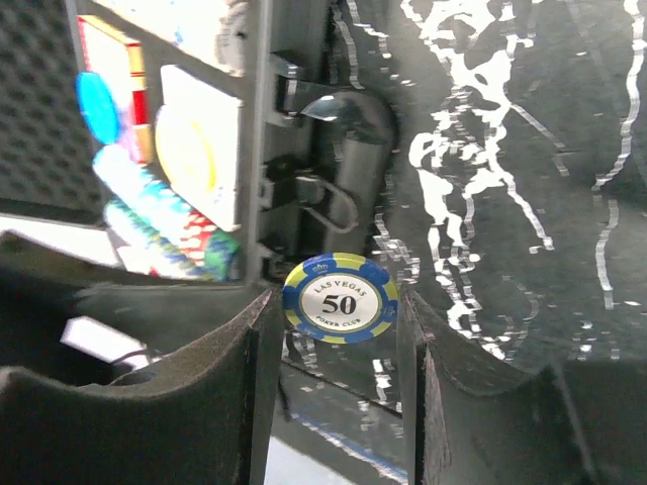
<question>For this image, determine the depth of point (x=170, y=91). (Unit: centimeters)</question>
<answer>28.3 cm</answer>
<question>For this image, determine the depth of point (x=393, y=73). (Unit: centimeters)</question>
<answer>23.4 cm</answer>
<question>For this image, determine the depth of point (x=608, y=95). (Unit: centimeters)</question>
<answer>16.7 cm</answer>
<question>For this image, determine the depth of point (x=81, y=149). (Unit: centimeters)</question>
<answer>43.9 cm</answer>
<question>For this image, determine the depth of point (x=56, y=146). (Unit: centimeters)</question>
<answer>44.0 cm</answer>
